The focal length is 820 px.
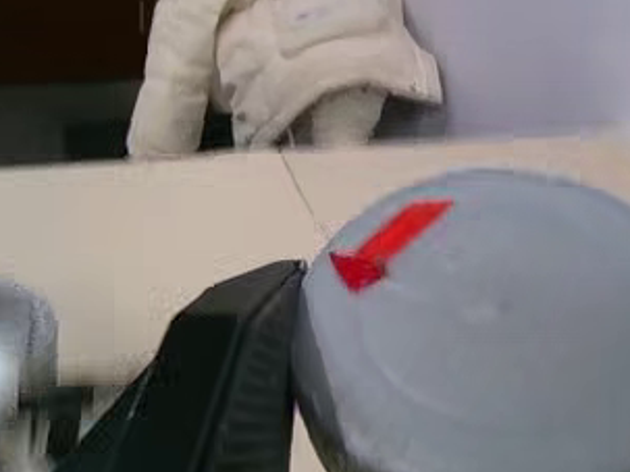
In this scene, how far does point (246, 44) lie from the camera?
1230mm

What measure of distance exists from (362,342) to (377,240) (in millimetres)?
15

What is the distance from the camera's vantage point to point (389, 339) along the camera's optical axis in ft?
0.293

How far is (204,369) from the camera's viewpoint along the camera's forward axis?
7.4 cm

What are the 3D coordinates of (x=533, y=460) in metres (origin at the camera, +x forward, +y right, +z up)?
(0.078, 0.021, -0.021)

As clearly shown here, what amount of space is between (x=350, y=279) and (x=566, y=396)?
2.8 centimetres

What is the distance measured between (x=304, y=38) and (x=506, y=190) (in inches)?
42.97

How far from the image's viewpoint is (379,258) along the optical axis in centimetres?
9.8

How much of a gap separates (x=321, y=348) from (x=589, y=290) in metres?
0.031

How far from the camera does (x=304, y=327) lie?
94 mm

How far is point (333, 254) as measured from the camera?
0.100m

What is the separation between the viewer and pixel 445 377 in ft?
0.279

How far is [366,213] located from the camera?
105 mm

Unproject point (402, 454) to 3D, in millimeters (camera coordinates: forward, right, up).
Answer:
(80, 9, -21)

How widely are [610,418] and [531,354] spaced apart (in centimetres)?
1.0

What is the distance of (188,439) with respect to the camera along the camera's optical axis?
0.067 metres

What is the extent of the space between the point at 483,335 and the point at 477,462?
15 millimetres

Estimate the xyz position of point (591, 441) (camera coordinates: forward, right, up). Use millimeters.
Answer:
(78, 27, -20)
